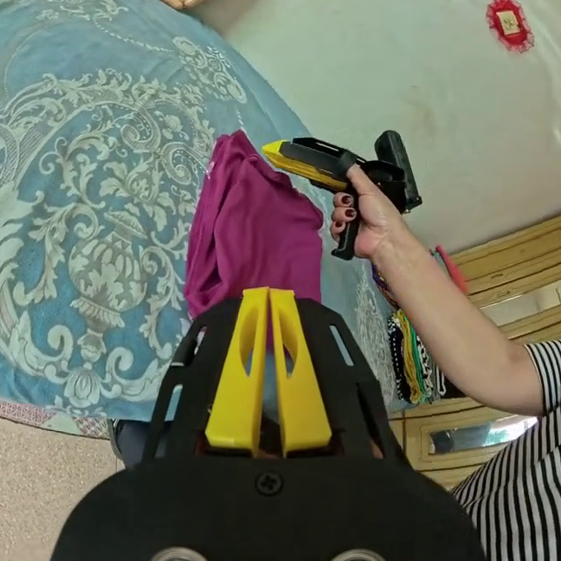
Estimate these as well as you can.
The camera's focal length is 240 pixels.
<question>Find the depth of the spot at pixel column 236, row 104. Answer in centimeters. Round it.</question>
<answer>65 centimetres</answer>
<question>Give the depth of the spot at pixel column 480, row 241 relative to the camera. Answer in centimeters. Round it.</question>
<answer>200 centimetres</answer>
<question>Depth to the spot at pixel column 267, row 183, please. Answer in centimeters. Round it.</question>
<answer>54 centimetres</answer>
